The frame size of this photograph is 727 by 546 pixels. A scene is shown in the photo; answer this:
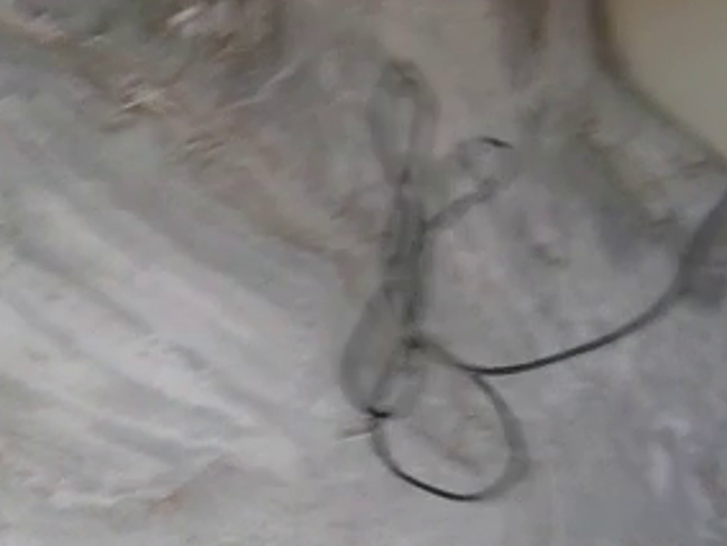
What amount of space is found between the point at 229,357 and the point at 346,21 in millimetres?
102

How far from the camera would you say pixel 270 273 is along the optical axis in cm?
25.6

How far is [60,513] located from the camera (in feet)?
0.651

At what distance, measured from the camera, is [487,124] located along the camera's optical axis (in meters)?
0.349

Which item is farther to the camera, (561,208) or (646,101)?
(646,101)

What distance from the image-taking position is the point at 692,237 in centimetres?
51.4

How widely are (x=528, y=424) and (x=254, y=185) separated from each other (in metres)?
0.166

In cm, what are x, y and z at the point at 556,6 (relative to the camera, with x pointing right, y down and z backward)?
(6.9, -9.6, -39.2)

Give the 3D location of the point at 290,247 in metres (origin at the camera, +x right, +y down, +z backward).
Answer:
(-0.019, -0.006, -0.263)

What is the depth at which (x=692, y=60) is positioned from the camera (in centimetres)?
40.7

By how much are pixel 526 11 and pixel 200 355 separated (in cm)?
20.0

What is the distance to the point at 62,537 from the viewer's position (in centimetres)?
19.9

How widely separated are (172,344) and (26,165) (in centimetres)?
5.4

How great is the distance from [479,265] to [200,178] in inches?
5.24

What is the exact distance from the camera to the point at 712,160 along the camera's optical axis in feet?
1.764

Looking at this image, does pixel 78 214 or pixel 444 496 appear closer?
pixel 78 214

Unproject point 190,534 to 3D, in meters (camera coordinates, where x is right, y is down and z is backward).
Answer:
(-0.041, 0.061, -0.230)

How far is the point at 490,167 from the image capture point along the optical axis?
0.351 m

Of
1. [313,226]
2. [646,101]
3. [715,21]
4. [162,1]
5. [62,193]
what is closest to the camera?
[62,193]

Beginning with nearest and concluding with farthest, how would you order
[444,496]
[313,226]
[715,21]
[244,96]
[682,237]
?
[244,96] → [313,226] → [444,496] → [715,21] → [682,237]

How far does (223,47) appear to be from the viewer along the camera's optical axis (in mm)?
244

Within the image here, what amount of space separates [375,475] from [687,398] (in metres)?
0.265
